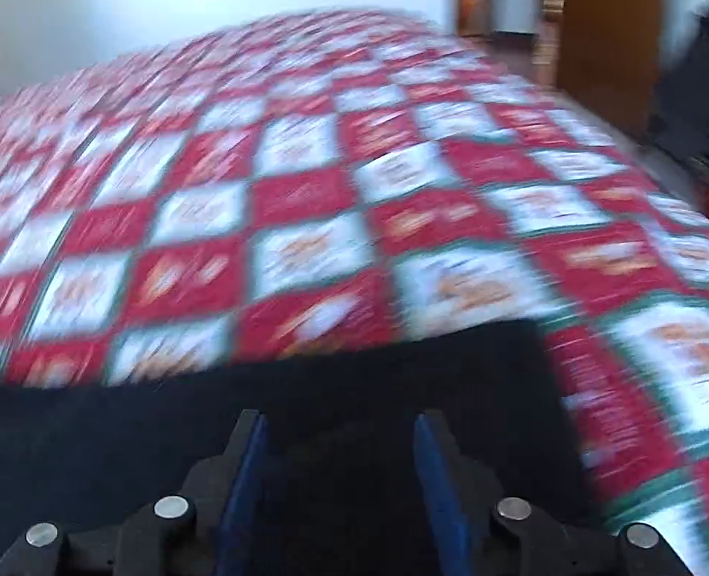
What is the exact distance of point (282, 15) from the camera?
1394mm

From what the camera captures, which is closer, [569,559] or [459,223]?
[569,559]

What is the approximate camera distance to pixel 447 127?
49.9cm

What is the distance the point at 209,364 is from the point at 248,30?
4.290ft

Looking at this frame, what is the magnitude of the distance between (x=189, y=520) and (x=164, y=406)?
0.157m

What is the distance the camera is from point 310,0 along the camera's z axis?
1.983m

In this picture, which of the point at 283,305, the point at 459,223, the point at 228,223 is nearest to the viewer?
the point at 283,305

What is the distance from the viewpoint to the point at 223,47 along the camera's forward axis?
102.2 centimetres

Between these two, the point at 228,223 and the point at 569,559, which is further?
the point at 228,223

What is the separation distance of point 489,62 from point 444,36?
26.0cm

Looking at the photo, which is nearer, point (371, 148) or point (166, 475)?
point (166, 475)

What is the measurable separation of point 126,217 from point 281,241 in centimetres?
18.1

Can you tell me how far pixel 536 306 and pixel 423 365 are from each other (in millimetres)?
76

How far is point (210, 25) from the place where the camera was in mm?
1973

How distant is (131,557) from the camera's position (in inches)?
2.29

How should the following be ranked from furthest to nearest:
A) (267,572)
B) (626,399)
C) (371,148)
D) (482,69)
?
(482,69)
(371,148)
(626,399)
(267,572)

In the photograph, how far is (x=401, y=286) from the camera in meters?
0.264

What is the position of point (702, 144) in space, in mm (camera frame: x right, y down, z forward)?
(1387, -582, 1311)

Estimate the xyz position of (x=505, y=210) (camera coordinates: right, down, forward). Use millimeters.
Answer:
(118, -61, 334)

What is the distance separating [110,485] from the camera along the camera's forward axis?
0.580ft

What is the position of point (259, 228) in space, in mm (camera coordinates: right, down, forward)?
(-79, -50, 367)

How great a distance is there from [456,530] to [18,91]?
190.1 centimetres

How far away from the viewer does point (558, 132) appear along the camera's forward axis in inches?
19.72
